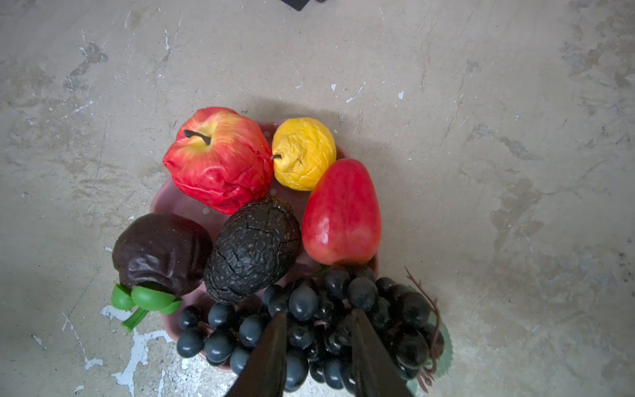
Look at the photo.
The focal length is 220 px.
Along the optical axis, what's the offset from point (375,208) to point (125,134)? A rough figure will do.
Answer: Approx. 73 mm
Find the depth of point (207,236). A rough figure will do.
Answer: Approx. 171 mm
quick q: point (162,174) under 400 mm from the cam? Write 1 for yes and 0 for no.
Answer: 1
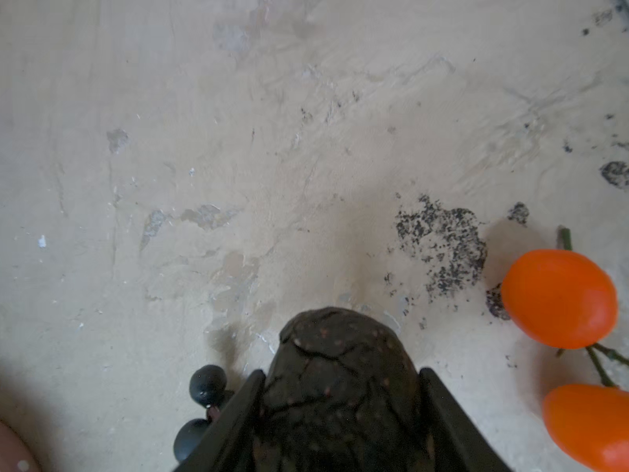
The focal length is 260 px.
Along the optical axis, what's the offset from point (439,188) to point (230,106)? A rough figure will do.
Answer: Approx. 37 mm
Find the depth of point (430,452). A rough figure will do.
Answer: Approx. 74 mm
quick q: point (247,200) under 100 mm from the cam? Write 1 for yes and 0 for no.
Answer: 0
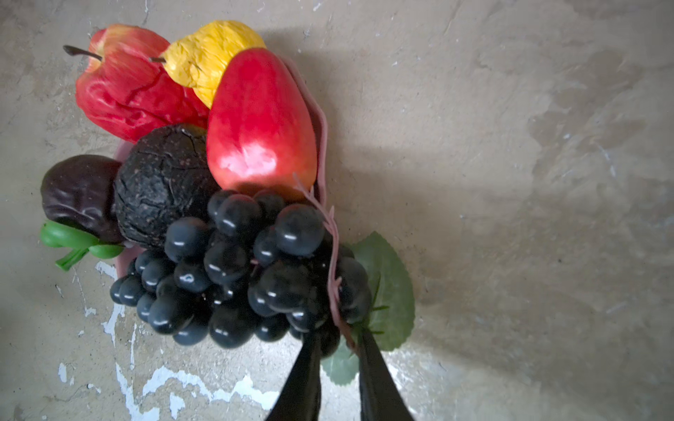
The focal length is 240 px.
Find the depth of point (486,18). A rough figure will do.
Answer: Approx. 149 mm
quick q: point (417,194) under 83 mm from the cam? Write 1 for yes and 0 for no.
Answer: 0
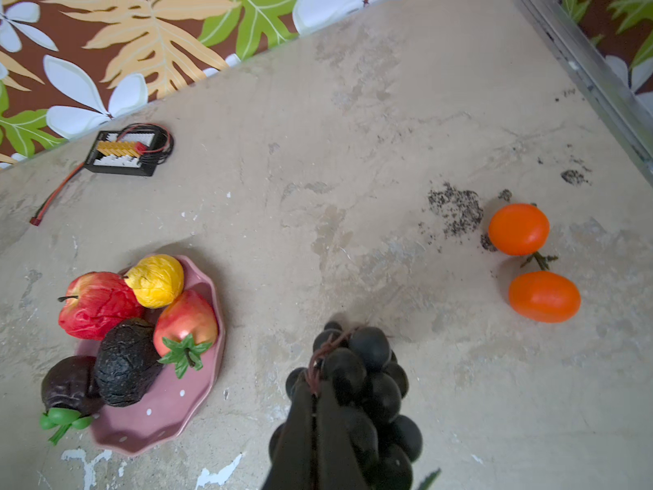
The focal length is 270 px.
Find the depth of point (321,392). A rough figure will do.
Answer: Approx. 87 mm
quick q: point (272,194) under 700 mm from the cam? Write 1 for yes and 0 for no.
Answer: 1
